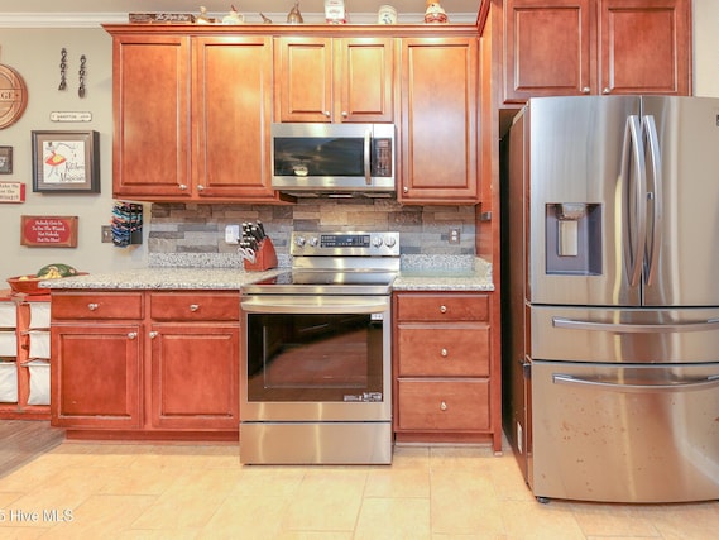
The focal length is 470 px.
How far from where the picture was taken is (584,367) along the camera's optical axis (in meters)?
1.90

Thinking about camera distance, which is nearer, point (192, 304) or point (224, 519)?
point (224, 519)

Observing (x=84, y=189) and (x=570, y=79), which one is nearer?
(x=570, y=79)

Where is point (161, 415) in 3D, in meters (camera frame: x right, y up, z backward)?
(-1.00, -0.73, -2.40)

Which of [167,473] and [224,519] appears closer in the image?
[224,519]

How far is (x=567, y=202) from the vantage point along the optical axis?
1.91 m

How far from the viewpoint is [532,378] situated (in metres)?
1.96

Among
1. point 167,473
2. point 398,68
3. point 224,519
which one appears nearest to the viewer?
point 224,519

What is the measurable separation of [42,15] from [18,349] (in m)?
2.13

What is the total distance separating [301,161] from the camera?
263 centimetres

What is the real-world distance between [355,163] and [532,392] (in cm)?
148

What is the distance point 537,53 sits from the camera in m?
2.27

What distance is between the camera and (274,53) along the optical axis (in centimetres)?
269

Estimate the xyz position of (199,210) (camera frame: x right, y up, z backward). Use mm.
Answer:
(-1046, 388, -3096)

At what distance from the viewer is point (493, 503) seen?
1.92 metres

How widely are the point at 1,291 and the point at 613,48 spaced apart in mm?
3736

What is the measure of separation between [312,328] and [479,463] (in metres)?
1.03

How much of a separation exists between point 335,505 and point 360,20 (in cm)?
283

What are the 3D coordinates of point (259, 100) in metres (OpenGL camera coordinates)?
(-0.57, 0.97, -2.71)

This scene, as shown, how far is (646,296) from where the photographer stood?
1862mm

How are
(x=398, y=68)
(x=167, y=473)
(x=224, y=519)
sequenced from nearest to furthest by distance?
(x=224, y=519) < (x=167, y=473) < (x=398, y=68)

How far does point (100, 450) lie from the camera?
242 centimetres

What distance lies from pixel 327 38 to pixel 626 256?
6.38ft
